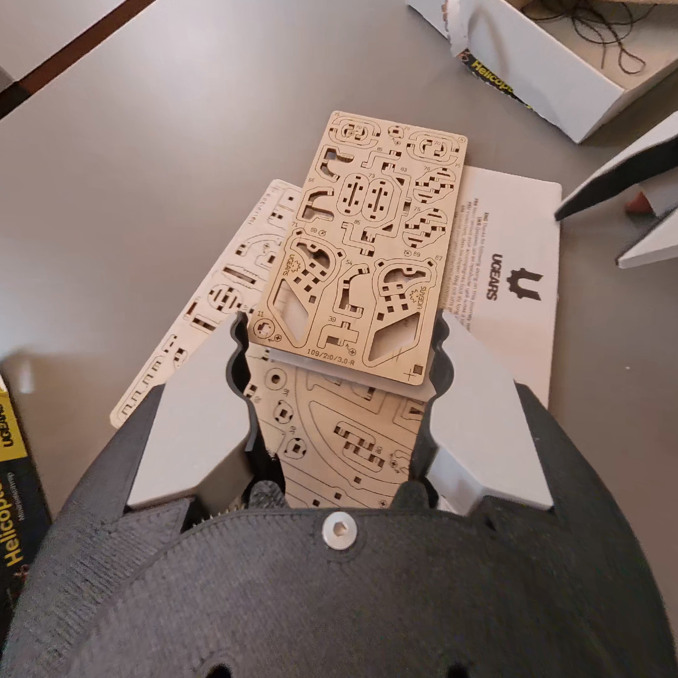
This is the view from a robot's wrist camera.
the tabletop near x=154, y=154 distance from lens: 19.5 cm.
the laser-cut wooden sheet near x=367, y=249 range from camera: 15.9 cm.
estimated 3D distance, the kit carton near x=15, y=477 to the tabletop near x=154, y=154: 20.7 cm.
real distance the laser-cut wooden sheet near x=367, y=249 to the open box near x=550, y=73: 15.3 cm.
